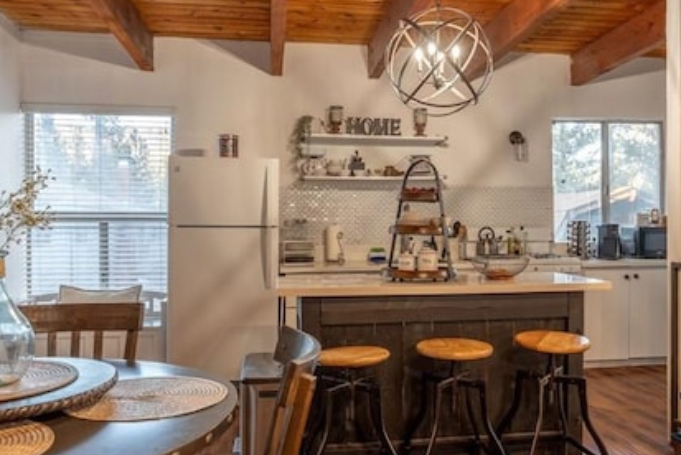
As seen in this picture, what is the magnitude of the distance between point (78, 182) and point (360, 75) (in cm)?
246

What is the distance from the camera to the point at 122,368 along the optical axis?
2059 millimetres

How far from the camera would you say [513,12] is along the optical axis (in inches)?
167

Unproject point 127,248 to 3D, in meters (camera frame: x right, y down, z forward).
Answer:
(-1.70, 0.17, 5.23)

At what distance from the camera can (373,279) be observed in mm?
3283

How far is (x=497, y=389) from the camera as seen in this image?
3109 mm

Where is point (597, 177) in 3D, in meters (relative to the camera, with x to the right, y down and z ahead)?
(2.44, -0.48, 5.77)

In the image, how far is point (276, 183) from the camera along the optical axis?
4.58 m

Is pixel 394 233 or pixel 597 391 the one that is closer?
pixel 394 233

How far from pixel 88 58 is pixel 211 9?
1285mm

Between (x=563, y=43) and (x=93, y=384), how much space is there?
16.1 feet

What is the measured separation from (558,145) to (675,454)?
3428 mm

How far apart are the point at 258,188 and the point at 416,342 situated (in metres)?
1.95

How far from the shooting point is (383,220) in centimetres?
544

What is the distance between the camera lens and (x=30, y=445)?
1.36 metres

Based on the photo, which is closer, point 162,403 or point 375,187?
point 162,403

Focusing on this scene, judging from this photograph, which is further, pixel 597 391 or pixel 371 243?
pixel 371 243

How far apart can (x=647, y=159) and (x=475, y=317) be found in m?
3.70

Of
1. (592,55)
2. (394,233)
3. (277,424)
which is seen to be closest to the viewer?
(277,424)

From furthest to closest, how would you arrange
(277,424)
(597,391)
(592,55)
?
(592,55) > (597,391) > (277,424)

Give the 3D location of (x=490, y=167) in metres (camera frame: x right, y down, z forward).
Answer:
(1.35, -0.54, 5.55)

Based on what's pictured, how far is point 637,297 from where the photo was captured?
513 cm

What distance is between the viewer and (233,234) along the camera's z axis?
178 inches
